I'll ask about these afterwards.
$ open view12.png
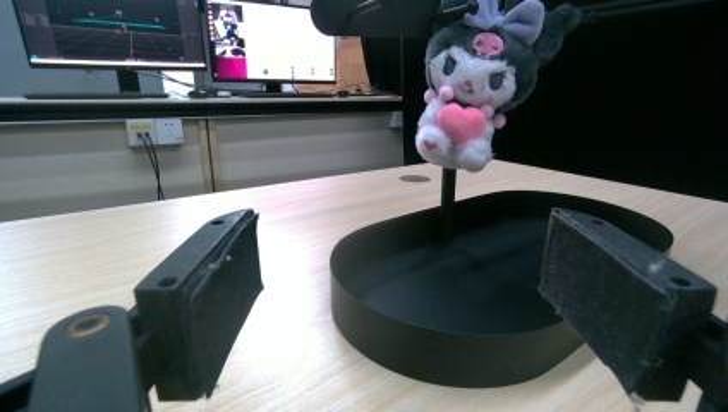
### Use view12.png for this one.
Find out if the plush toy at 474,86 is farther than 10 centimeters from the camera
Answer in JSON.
{"value": true}

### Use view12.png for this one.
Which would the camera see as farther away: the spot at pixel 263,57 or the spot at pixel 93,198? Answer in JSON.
{"value": "spot at pixel 263,57"}

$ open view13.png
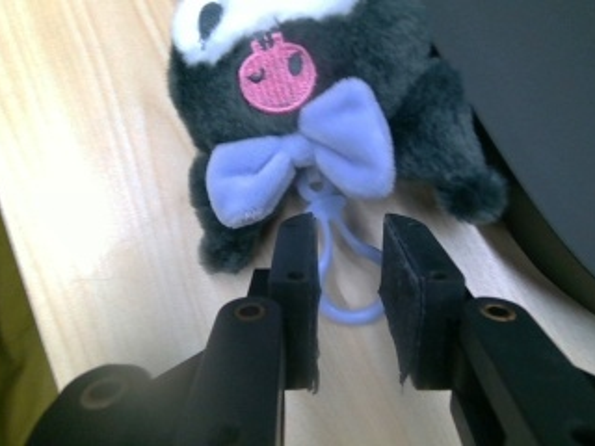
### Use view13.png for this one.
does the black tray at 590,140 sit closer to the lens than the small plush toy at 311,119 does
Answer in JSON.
{"value": false}

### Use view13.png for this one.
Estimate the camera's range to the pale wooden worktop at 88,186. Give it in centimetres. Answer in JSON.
{"value_cm": 15.7}

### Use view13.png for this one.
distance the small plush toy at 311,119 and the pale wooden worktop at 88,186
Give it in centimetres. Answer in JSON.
{"value_cm": 10.2}

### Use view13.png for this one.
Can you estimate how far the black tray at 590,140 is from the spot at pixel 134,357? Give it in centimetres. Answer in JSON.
{"value_cm": 17.0}

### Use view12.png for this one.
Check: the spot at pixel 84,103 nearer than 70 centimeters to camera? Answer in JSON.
{"value": false}

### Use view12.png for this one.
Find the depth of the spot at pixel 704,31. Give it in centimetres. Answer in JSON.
{"value_cm": 78.1}

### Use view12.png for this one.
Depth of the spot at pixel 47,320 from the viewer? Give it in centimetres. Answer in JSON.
{"value_cm": 23.2}

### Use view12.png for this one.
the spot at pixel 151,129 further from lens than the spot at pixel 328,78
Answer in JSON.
{"value": false}

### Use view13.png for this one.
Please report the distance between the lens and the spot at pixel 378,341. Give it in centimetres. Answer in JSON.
{"value_cm": 13.2}

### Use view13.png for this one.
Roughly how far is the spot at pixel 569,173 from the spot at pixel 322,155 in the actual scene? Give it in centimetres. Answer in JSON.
{"value_cm": 8.2}

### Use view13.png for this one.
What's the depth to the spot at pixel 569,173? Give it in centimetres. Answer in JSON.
{"value_cm": 12.3}

